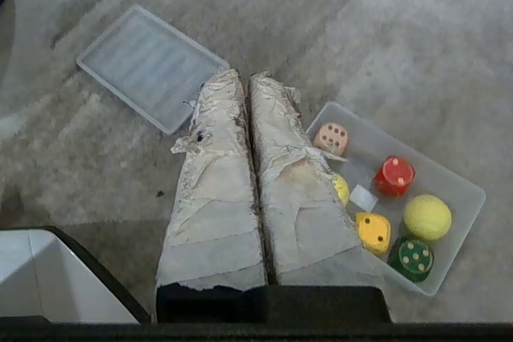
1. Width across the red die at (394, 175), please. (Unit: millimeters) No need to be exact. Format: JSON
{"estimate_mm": 50}
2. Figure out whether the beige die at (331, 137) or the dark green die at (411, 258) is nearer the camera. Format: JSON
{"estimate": "dark green die"}
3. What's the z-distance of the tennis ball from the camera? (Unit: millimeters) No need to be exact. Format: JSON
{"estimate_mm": 610}
